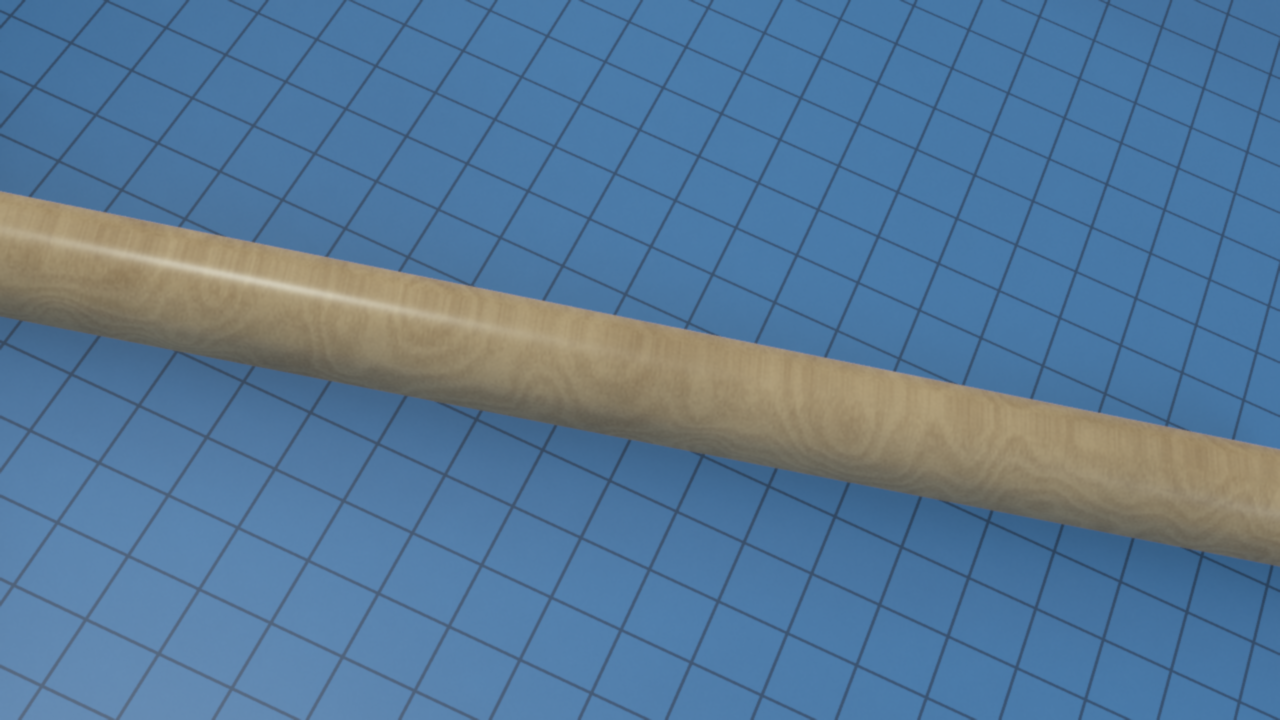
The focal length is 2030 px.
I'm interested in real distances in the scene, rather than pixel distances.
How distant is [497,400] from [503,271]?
0.045 metres

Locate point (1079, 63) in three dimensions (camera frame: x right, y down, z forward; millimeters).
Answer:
(112, -76, 519)

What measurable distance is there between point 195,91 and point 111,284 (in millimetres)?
75

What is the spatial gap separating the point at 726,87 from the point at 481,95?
6.0cm

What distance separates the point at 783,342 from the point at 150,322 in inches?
5.42

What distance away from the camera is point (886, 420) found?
1.359ft

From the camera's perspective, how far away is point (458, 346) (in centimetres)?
40.5

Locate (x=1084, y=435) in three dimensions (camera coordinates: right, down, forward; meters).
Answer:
(0.092, 0.016, 0.420)

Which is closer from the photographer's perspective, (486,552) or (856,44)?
(486,552)

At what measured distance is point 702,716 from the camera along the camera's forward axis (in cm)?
39.6

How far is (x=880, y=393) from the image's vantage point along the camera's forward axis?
41.6cm

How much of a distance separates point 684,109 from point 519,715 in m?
0.163

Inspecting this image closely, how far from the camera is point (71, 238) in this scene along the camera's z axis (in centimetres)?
39.8

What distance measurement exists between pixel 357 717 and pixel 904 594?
0.116 meters

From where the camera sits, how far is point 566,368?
407 mm

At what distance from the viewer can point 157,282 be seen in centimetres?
39.9

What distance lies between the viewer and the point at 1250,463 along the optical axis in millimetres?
425

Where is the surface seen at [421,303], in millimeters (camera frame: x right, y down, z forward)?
(-44, -11, 406)

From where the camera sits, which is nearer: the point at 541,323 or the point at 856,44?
the point at 541,323

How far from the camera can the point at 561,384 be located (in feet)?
1.338

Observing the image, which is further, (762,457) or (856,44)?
(856,44)
